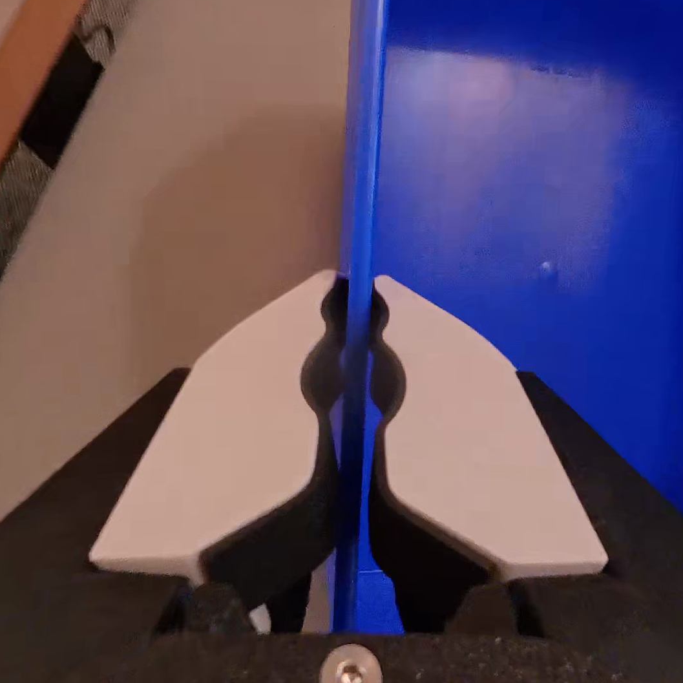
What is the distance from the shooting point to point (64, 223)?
0.852 ft

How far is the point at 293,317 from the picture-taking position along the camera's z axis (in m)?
0.108

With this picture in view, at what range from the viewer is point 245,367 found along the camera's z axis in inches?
3.74

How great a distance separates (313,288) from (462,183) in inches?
4.52

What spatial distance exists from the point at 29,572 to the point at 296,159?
0.794 feet

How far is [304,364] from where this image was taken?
0.314ft

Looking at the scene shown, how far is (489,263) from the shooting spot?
207 mm

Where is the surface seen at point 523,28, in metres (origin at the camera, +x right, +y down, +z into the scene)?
(0.074, -0.128, 0.203)

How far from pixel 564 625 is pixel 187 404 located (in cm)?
6.2

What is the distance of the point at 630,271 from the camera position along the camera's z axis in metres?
0.215

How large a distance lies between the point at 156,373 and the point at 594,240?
20.6 centimetres

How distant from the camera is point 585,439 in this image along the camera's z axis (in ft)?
0.262

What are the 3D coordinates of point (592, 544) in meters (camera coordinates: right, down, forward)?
(0.032, 0.025, 0.066)

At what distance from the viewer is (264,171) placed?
0.270 meters

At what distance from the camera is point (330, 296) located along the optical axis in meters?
0.115

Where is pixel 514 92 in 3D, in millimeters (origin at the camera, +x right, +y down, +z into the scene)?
(71, -102, 204)
